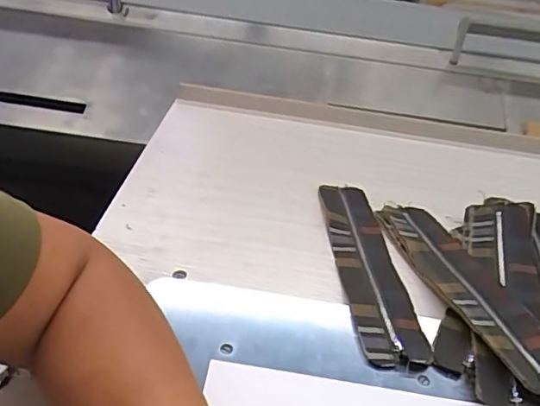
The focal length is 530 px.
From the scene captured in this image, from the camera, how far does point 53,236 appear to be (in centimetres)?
35.3

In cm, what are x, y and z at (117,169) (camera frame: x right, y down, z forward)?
(-24.7, -5.4, 86.5)

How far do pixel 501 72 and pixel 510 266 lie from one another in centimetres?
79.0

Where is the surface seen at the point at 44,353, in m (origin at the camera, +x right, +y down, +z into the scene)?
(-0.141, 0.094, 0.333)

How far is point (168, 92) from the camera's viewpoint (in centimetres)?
102.2

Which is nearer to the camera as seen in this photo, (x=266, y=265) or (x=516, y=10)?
(x=266, y=265)

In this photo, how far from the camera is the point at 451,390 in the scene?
0.39 m

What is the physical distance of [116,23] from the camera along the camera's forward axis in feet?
3.71

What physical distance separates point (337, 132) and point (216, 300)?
36.9cm

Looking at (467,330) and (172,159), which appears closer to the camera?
(467,330)

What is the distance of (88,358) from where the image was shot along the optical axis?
11.98 inches

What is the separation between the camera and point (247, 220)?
0.55 meters

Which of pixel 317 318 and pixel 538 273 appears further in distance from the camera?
pixel 538 273

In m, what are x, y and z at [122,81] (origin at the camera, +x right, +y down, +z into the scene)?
(-0.295, -0.242, 1.065)

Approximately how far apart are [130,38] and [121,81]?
106 mm

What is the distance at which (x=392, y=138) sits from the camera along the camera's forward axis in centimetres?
75.2

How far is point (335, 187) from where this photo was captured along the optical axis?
60.6 cm

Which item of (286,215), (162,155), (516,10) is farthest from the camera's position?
(516,10)

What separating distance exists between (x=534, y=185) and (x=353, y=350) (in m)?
0.51

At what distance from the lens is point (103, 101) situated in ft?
3.35

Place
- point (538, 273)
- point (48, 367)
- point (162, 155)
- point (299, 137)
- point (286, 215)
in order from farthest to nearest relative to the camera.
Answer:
1. point (299, 137)
2. point (162, 155)
3. point (286, 215)
4. point (538, 273)
5. point (48, 367)

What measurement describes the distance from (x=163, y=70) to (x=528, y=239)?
0.79 metres
